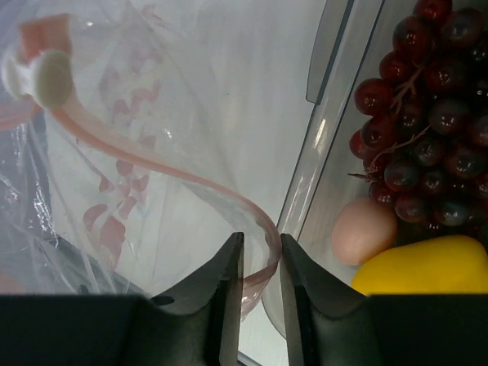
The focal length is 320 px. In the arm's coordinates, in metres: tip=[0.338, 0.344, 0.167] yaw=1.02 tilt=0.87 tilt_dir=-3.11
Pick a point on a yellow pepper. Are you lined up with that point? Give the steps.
Yellow pepper: at (434, 265)
Going straight down, the gripper lands at: (351, 199)
Error right in the picture ≈ 0.066 m
Error up in the picture ≈ -0.031 m
Picture right, in the arm's axes = (cos(yaw), sin(yaw)) = (cos(1.02), sin(1.02)) = (0.523, 0.852)
Picture up, in the arm's axes = (-sin(yaw), cos(yaw)) = (-0.852, 0.523)
Move = error right × picture right + error up × picture up = 0.066 × (0.523, 0.852) + (-0.031) × (-0.852, 0.523) = (0.061, 0.040) m
New position = tip + move = (0.338, 0.344) + (0.061, 0.040) = (0.399, 0.384) m
Distance to move = √(0.061² + 0.040²) = 0.073 m
Lined up (within 0.02 m)? 0.073 ≥ 0.02, so no
